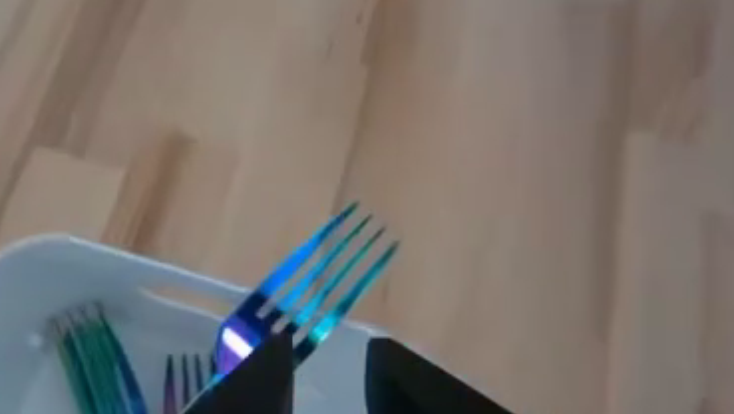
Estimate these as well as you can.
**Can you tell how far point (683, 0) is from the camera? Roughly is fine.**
16 in

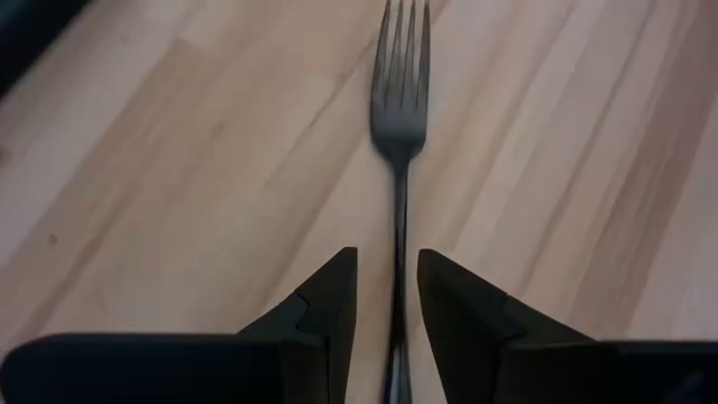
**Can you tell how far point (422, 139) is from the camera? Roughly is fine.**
6 in

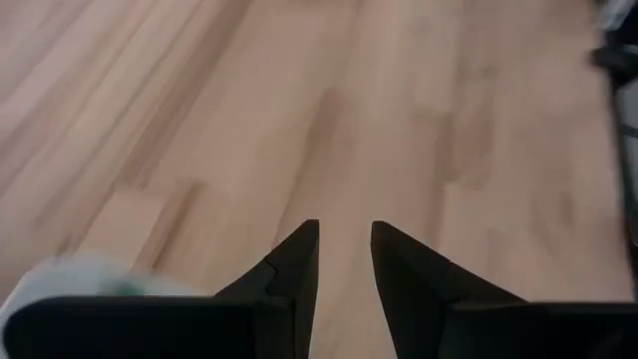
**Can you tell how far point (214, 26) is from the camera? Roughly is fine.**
13 in

